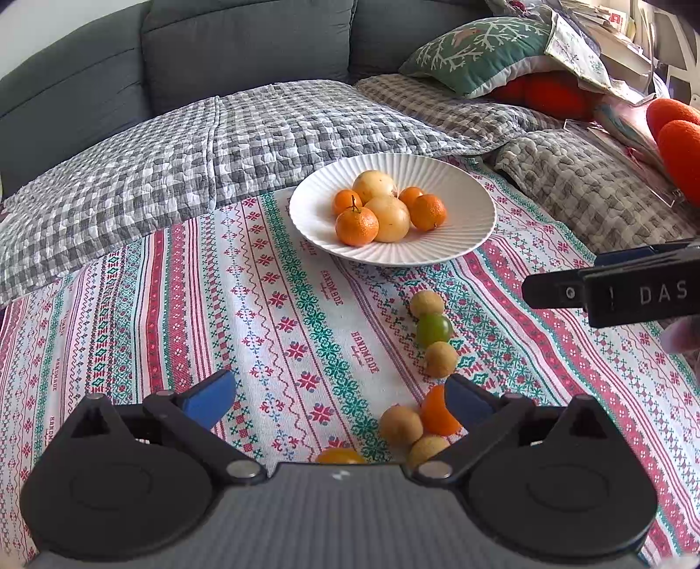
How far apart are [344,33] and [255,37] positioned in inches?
9.45

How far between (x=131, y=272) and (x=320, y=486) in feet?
1.228

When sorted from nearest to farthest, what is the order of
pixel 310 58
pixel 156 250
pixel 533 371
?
pixel 533 371, pixel 156 250, pixel 310 58

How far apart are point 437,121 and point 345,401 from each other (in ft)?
1.672

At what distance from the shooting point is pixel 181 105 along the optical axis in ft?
2.225

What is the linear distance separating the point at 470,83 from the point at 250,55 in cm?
55.2

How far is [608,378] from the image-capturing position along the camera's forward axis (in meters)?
0.204

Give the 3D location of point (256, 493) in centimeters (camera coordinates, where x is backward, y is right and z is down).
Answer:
(-5.3, -1.6, 3.7)

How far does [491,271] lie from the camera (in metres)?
0.296

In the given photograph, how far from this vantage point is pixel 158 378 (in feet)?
0.782

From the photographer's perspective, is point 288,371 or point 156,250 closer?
point 288,371

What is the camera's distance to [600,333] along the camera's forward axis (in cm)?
23.4

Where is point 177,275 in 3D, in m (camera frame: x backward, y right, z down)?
(-0.321, -0.175, -0.026)

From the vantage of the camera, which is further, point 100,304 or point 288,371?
point 100,304

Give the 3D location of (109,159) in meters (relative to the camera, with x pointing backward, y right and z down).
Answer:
(-0.479, -0.455, -0.276)

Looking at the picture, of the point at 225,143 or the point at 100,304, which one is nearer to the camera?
the point at 100,304

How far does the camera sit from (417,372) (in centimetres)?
23.6

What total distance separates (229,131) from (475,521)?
539mm

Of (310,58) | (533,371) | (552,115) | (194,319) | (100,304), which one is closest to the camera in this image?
(533,371)

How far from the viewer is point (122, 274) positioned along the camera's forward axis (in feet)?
1.087

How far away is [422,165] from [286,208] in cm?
17.8

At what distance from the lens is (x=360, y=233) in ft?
0.919

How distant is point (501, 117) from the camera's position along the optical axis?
0.419 metres
